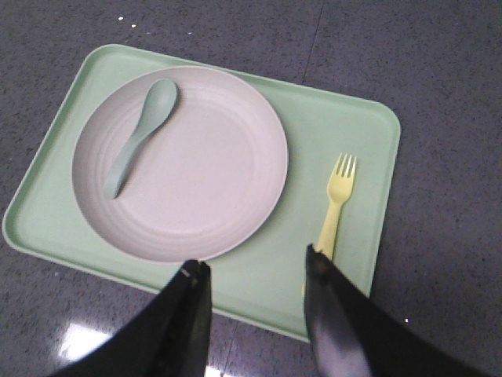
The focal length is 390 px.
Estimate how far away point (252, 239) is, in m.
0.396
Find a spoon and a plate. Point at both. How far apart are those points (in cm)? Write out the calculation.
Spoon: at (161, 97), depth ~ 43.7 cm
Plate: at (205, 184), depth ~ 41.6 cm
Gap across the image ~ 11.0 cm
Depth gap = 43.7 - 41.6 = 2.1 cm
Total distance = sqrt(gap across the image**2 + depth gap**2) = sqrt(11.0**2 + 2.1**2) = 11.2 cm
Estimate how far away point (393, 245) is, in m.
0.387
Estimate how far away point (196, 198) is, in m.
0.411
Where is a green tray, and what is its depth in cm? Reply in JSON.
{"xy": [259, 276], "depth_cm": 38.2}
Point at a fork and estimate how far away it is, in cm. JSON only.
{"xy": [340, 184], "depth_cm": 40.7}
